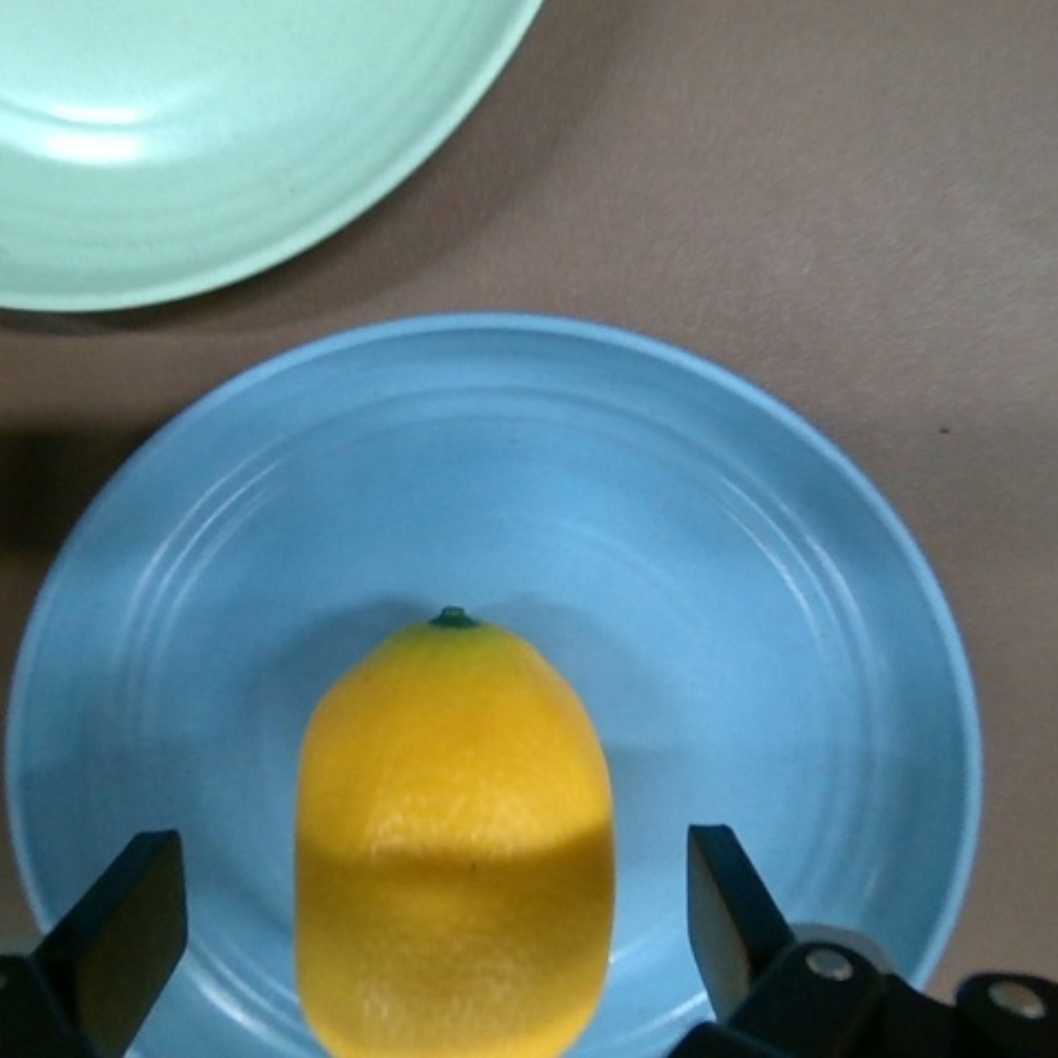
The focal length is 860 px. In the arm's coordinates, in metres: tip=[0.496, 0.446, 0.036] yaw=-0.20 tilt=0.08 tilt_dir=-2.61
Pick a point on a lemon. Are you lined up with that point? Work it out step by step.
Lemon: at (455, 834)
Where the gripper would land: (436, 842)
Gap right in the picture ≈ 0.005 m
Gap up in the picture ≈ 0.014 m
Picture right, in the arm's axes = (cos(yaw), sin(yaw)) = (cos(-0.20), sin(-0.20)) = (0.980, -0.199)
Picture up, in the arm's axes = (-sin(yaw), cos(yaw)) = (0.199, 0.980)
Move = gap right × picture right + gap up × picture up = 0.005 × (0.980, -0.199) + 0.014 × (0.199, 0.980) = (0.008, 0.013) m
Goal = tip + move = (0.496, 0.446) + (0.008, 0.013) = (0.504, 0.459) m
Length of the move = √(0.008² + 0.013²) = 0.015 m
Lined up (within 0.02 m)? 0.015 < 0.02, so yes
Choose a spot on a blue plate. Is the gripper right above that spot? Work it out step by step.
Blue plate: at (818, 640)
Where the gripper would land: (436, 842)
Gap right in the picture ≈ 0.078 m
Gap up in the picture ≈ 0.032 m
Picture right, in the arm's axes = (cos(yaw), sin(yaw)) = (cos(-0.20), sin(-0.20)) = (0.980, -0.199)
Picture up, in the arm's axes = (-sin(yaw), cos(yaw)) = (0.199, 0.980)
Move = gap right × picture right + gap up × picture up = 0.078 × (0.980, -0.199) + 0.032 × (0.199, 0.980) = (0.083, 0.016) m
Goal = tip + move = (0.496, 0.446) + (0.083, 0.016) = (0.579, 0.462) m
Length of the move = √(0.083² + 0.016²) = 0.085 m
Lined up (within 0.02 m)? 0.085 ≥ 0.02, so no
